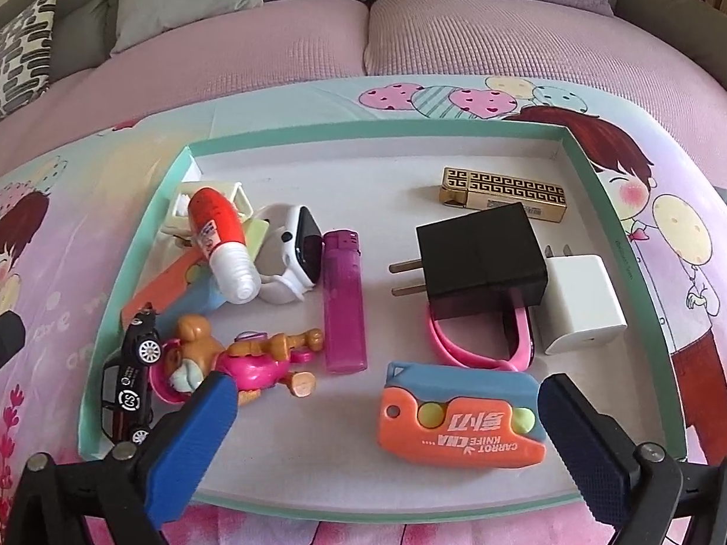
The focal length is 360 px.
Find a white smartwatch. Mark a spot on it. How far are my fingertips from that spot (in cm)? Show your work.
Where the fingertips would meet: at (388, 368), depth: about 12.9 cm
White smartwatch: at (288, 263), depth: about 17.1 cm
Ahead = object depth - fingertip depth = 17.1 - 12.9 = 4.2 cm
Right of the fingertips: about -4.8 cm
Down from the fingertips: about -3.9 cm
Straight-line distance = sqrt(ahead^2 + right^2 + down^2) = sqrt(4.2^2 + (-4.8)^2 + (-3.9)^2) = 7.5 cm
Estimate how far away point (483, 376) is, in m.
0.14
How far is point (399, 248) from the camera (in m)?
0.21
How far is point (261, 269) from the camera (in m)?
0.18
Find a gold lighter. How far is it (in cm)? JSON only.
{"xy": [467, 189], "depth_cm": 21.2}
